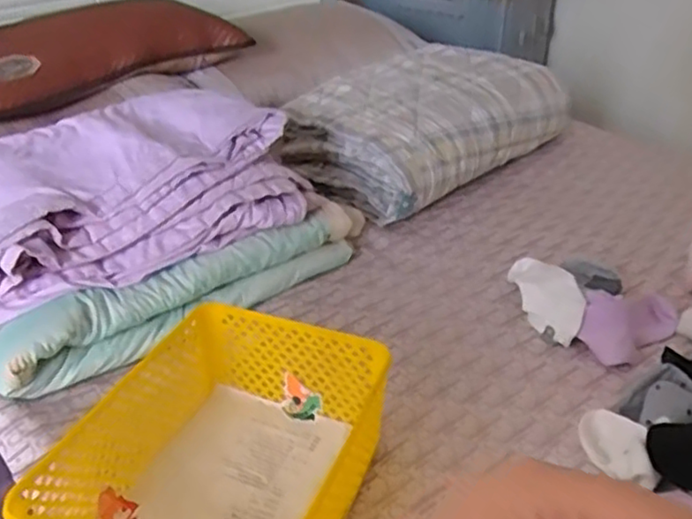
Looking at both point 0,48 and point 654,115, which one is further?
point 654,115

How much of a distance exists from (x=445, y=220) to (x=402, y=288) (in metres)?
0.183

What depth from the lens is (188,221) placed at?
816 mm

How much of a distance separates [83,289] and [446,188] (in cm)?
53.0

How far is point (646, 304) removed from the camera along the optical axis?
31.36 inches

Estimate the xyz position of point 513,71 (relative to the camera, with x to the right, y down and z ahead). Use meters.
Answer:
(0.281, -0.317, 1.126)

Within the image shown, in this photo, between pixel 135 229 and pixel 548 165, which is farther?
pixel 548 165

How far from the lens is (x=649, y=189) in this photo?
3.460ft

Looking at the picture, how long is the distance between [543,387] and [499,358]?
2.42 inches

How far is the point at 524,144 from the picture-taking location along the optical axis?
1106 millimetres

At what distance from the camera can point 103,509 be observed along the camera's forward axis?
22.61 inches

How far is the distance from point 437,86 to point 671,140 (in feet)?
3.156

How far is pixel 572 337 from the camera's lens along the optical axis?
29.66 inches

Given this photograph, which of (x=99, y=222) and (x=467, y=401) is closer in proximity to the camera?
(x=467, y=401)

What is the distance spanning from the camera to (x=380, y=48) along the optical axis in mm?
1362

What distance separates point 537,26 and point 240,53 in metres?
0.729

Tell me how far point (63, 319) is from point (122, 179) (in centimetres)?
20.0

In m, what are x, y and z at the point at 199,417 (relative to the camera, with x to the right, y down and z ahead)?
(-0.145, 0.156, 0.659)

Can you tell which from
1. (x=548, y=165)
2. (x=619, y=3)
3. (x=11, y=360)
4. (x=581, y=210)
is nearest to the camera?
(x=11, y=360)

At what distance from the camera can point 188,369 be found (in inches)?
26.02

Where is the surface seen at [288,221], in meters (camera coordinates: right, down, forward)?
(-0.073, -0.049, 0.848)

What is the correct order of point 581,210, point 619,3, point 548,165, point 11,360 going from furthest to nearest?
1. point 619,3
2. point 548,165
3. point 581,210
4. point 11,360

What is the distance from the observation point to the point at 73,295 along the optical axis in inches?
29.67
